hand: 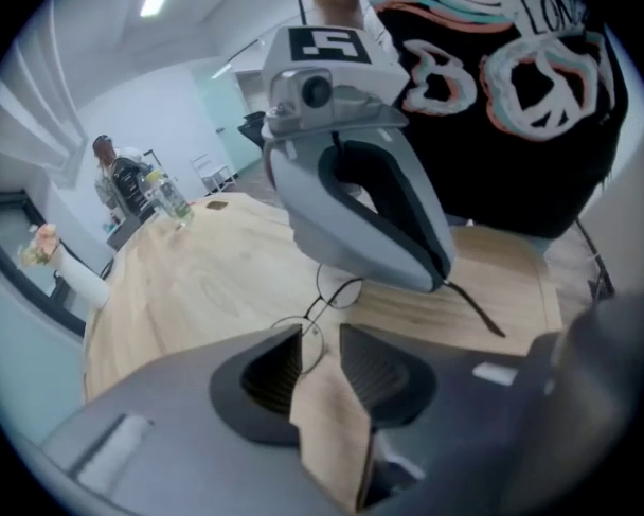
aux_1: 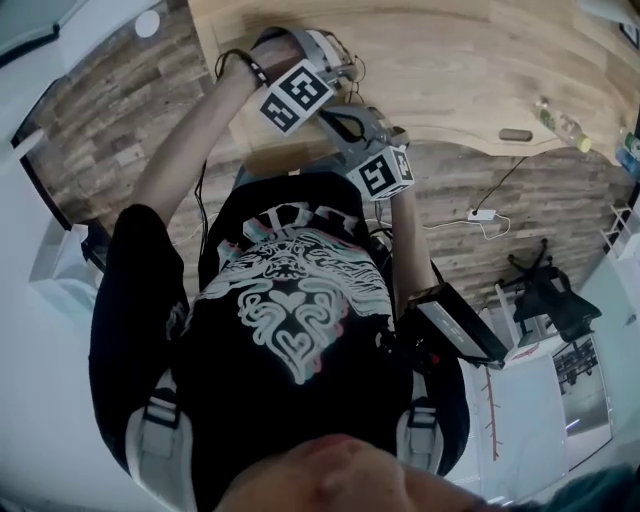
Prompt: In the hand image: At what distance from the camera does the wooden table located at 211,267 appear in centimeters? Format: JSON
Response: {"estimate_cm": 23.6}

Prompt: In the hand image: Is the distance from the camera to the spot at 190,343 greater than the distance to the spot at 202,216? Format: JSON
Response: {"estimate": false}

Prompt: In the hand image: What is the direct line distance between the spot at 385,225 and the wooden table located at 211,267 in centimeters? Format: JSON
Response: {"estimate_cm": 27.0}

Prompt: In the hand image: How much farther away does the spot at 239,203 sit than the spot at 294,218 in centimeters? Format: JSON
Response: {"estimate_cm": 27.4}

